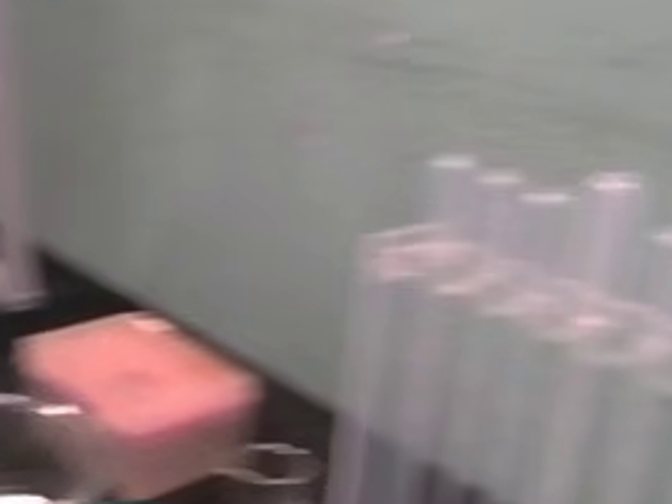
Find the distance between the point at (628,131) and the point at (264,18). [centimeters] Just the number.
41.8
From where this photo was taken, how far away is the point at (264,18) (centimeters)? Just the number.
103.0
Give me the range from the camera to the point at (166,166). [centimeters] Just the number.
120.1
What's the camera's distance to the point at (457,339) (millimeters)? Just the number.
856
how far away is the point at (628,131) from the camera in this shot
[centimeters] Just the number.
76.9
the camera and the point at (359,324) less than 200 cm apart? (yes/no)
yes
